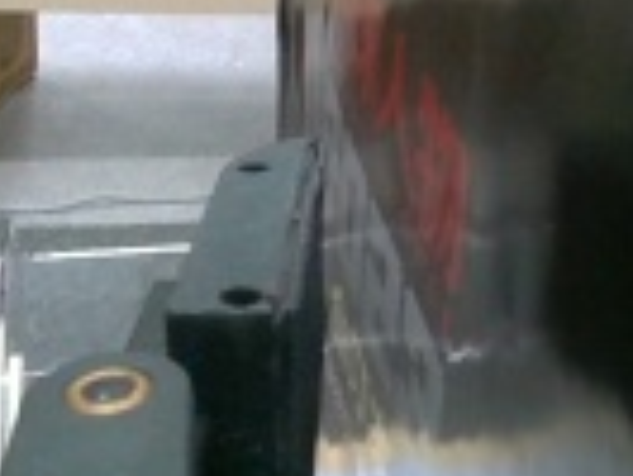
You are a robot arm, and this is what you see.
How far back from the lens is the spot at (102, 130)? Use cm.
~187.5 centimeters.

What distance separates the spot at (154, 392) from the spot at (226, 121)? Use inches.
~74.6 inches.

